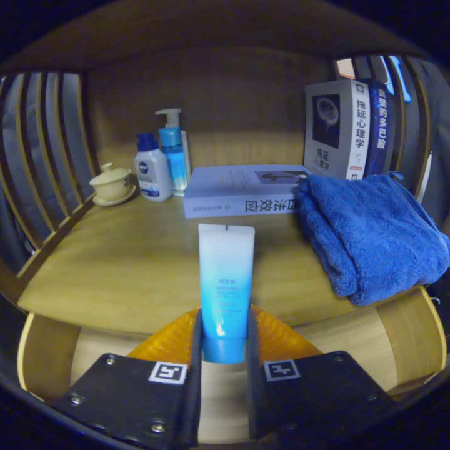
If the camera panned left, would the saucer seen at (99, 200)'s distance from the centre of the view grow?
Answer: no
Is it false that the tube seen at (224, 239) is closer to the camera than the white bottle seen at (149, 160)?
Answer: no
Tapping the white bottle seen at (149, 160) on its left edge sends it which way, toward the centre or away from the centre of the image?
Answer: toward the centre
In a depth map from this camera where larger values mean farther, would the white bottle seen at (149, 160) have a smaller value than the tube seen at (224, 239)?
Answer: no
